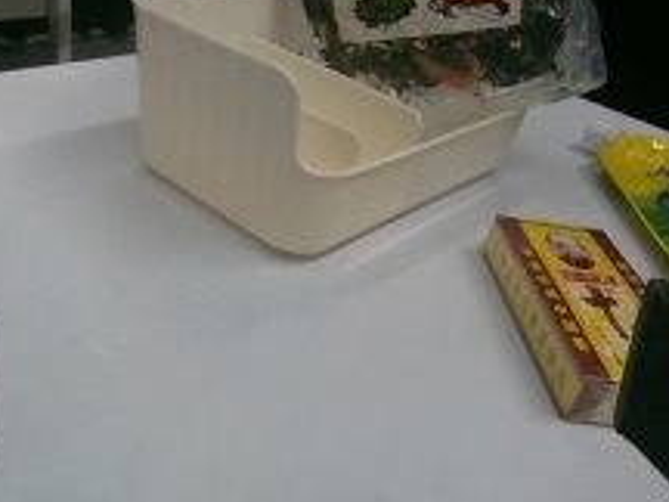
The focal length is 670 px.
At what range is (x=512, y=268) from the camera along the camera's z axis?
1.087ft

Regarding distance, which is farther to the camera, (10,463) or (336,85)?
(336,85)

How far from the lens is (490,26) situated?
1.328 ft

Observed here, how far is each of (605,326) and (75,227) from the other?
0.780 feet

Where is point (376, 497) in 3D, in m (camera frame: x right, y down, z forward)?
(0.013, 0.081, 0.220)

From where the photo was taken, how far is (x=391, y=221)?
14.87 inches

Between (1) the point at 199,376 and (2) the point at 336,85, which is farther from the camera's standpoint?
(2) the point at 336,85

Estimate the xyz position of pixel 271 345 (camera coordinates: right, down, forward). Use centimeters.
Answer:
(-2.6, 3.8, 27.0)

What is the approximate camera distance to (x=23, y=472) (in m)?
0.19

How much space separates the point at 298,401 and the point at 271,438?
0.02m

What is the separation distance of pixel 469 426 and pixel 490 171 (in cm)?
24.3

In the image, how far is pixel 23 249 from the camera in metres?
0.28

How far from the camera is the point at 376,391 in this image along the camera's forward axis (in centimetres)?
26.2

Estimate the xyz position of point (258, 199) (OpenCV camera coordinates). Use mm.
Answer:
(-36, -24, 315)

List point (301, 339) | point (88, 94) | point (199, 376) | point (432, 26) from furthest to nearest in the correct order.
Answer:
point (88, 94) > point (432, 26) > point (301, 339) > point (199, 376)

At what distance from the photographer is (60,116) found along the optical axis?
0.40m

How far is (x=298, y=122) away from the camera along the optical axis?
27.9 centimetres

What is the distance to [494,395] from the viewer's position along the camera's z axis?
278mm

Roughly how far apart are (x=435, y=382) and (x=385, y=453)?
48 millimetres

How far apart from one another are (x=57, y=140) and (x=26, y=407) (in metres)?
0.21

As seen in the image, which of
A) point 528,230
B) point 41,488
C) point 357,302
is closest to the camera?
point 41,488

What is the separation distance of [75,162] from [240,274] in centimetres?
12.8

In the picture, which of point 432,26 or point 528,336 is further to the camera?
point 432,26
